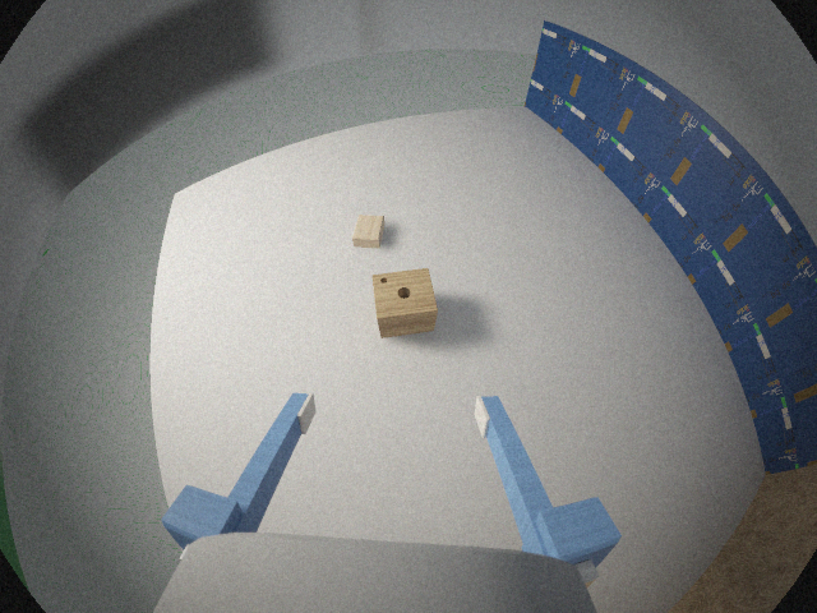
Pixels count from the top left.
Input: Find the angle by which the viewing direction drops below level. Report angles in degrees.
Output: 63
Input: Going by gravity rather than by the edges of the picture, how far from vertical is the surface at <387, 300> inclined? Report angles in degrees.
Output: 90
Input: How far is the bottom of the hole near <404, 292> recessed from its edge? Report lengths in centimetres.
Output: 1.6
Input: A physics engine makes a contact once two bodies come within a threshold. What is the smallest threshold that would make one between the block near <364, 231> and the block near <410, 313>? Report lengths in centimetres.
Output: 7.7
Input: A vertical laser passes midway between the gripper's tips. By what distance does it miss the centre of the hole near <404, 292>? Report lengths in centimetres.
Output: 13.7
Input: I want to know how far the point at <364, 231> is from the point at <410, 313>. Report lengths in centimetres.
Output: 15.6
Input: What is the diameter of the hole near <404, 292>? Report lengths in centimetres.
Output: 1.4
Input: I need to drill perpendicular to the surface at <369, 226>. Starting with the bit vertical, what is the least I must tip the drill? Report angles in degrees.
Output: 0
